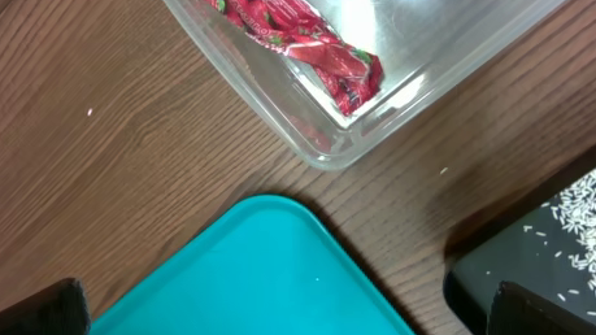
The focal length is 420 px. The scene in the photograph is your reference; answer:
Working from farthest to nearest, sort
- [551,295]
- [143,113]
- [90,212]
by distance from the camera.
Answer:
[90,212] → [143,113] → [551,295]

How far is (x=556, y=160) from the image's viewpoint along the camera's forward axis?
0.969ft

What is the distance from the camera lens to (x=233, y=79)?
220 millimetres

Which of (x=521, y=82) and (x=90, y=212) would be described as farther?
(x=90, y=212)

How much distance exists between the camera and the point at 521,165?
0.300m

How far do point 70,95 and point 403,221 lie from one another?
0.302 m

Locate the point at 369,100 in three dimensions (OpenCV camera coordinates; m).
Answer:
(0.052, -0.049, 0.308)

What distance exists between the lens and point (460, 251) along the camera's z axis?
1.044 ft

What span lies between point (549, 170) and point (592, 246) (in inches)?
2.35

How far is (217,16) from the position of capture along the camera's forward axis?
0.846 feet

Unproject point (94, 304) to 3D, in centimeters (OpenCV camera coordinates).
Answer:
(-19.3, 12.9, 39.6)

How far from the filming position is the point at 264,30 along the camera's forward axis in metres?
0.274

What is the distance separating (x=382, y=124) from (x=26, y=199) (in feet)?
1.157

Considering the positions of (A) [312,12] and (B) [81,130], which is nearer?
(A) [312,12]

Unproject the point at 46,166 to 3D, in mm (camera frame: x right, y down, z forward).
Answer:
(-233, -1, 381)

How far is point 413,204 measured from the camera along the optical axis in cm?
32.0

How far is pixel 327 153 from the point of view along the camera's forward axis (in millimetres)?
224

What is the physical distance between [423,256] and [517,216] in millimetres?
72

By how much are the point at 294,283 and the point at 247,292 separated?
42 millimetres

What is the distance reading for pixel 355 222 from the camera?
0.332 metres

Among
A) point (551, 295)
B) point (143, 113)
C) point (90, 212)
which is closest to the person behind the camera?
point (551, 295)

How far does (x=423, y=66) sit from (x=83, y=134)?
29.1 centimetres

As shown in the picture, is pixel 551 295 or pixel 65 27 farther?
pixel 65 27
